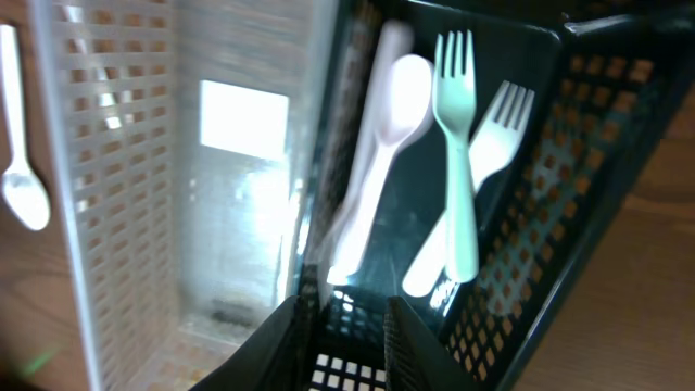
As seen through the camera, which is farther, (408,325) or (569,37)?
(569,37)

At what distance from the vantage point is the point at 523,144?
0.214 meters

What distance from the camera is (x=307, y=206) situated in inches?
6.24

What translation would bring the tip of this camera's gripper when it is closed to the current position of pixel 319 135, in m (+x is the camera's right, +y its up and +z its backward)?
(-0.010, 0.059, -0.051)

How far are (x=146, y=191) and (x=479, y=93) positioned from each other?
0.721 ft

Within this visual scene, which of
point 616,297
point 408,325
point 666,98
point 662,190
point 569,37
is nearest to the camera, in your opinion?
point 408,325

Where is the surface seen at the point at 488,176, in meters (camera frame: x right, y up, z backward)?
(0.093, 0.011, -0.226)

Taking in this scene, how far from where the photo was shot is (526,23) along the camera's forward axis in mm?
192

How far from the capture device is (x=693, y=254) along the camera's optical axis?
22.9 cm

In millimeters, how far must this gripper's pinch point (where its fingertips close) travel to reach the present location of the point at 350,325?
211

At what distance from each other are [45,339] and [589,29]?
21.01 inches

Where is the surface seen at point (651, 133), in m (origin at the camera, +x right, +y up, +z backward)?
(0.113, 0.022, -0.128)

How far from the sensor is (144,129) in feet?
0.693

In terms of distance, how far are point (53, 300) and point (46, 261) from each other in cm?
4.7

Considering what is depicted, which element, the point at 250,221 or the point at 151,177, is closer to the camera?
the point at 151,177

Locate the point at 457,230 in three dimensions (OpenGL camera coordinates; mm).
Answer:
(73, -24, -225)

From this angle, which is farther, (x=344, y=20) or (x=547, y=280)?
(x=547, y=280)

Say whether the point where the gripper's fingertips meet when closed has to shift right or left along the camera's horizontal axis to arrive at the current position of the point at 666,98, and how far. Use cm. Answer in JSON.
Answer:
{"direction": "right", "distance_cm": 11.5}

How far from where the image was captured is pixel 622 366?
0.887 ft

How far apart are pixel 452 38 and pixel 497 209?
0.110 m

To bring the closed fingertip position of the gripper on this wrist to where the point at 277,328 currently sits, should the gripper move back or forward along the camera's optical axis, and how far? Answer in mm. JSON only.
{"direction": "back", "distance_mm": 18}

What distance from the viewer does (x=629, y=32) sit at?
0.484ft

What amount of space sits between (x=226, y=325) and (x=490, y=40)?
30.4cm

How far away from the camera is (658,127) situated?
127 millimetres

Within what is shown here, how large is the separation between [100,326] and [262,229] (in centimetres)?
12.0

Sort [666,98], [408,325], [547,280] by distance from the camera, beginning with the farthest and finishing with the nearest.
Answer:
[547,280], [666,98], [408,325]

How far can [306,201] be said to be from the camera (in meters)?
0.158
